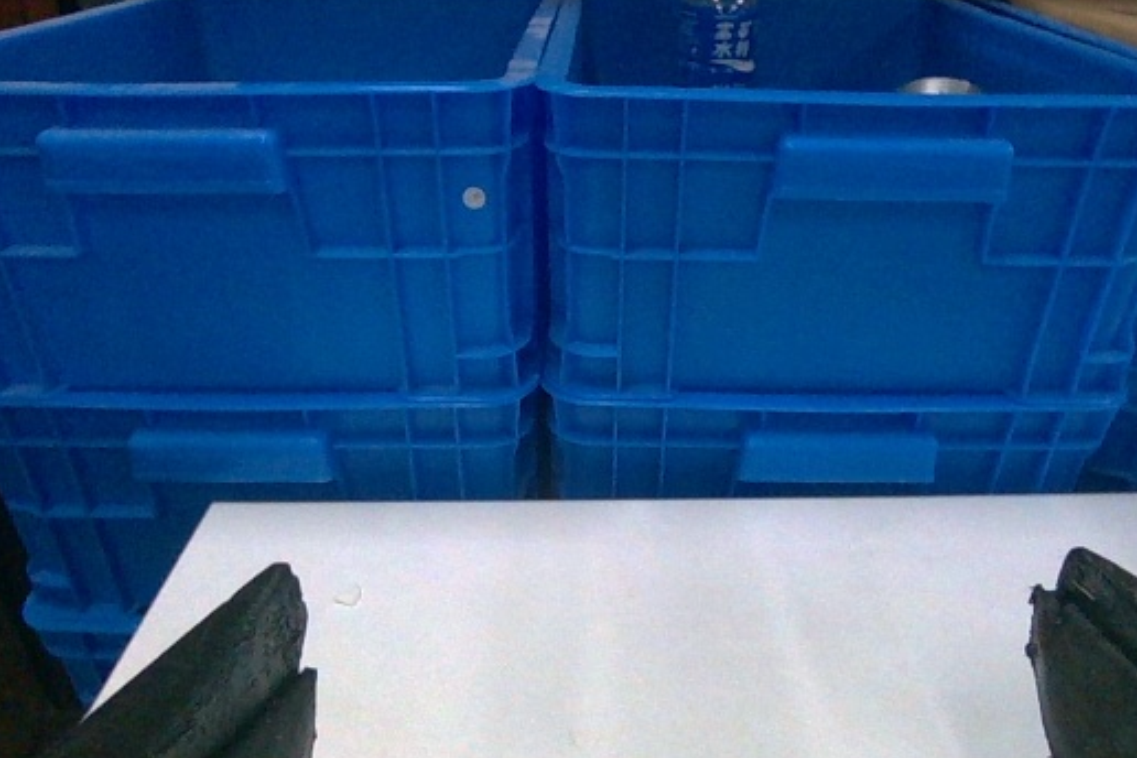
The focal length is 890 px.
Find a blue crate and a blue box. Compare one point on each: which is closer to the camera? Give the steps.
Blue crate: pixel (814, 232), depth ≈ 41.9 cm
Blue box: pixel (686, 444), depth ≈ 47.9 cm
Compare the depths: 41.9 < 47.9
Closer to the camera: blue crate
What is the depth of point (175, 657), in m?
0.083
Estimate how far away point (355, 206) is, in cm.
40.5
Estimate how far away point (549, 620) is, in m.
0.404
